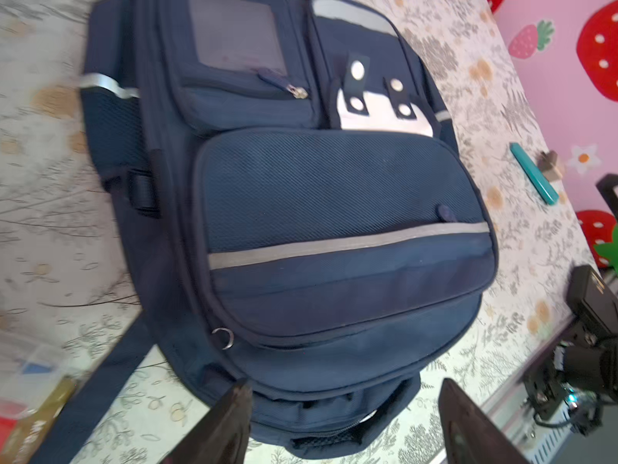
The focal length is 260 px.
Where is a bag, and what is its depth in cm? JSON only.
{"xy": [304, 226], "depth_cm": 19.2}
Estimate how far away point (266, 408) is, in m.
0.180
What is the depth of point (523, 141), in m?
0.539
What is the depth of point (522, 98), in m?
0.574
